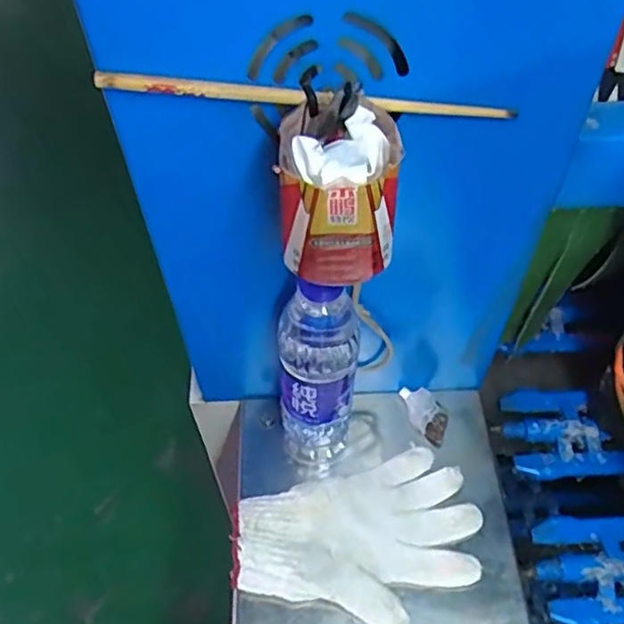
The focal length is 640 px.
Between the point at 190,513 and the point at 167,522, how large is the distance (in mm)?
47

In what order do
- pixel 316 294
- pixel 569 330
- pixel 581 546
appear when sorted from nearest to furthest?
1. pixel 316 294
2. pixel 581 546
3. pixel 569 330

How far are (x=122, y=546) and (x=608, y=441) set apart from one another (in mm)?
958

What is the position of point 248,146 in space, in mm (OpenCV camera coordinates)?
(-44, -114, 444)

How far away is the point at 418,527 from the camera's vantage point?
1.797ft

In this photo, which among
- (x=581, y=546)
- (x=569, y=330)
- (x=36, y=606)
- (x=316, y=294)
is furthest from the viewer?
(x=36, y=606)

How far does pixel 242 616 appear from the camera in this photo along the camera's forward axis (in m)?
0.509

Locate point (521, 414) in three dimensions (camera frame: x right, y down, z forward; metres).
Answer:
(0.216, 0.106, 0.656)

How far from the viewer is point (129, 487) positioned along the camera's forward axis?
1.270 metres

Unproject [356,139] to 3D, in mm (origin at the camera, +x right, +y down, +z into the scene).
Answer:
(24, -92, 342)

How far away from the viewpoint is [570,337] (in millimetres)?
713

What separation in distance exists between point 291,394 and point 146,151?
21.5 centimetres

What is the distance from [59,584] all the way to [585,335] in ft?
3.447

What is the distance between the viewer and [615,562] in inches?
21.69

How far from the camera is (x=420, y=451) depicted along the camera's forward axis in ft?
1.872

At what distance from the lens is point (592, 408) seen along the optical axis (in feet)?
2.132

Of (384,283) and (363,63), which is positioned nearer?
(363,63)

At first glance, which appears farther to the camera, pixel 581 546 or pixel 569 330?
pixel 569 330

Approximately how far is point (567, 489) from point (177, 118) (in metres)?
0.660

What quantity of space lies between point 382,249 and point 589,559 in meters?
0.375

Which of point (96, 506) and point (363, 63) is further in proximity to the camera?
point (96, 506)

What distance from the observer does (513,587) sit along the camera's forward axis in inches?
20.34

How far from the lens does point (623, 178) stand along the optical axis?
1.367 feet
